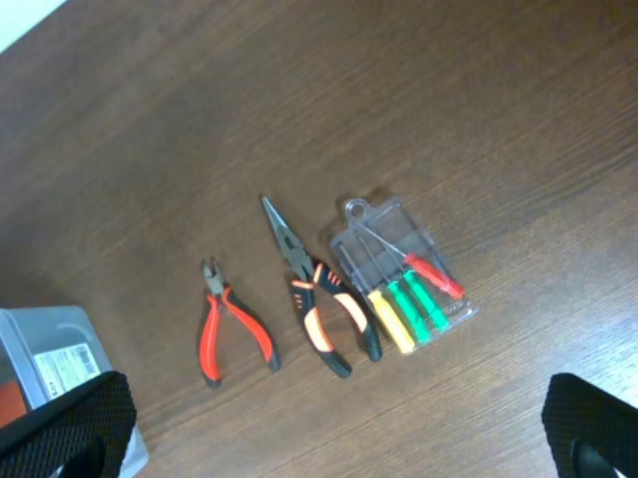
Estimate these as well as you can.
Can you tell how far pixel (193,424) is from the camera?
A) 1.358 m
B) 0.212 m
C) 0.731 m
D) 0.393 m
D)
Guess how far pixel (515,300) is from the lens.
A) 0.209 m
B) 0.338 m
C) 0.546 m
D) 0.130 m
B)
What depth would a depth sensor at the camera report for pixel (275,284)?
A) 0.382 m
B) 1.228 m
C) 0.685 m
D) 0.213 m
A)
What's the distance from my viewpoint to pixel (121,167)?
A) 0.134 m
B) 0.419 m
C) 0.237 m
B)
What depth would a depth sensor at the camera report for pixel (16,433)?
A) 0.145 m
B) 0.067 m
B)
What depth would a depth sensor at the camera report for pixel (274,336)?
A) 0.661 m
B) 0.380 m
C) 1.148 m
B)
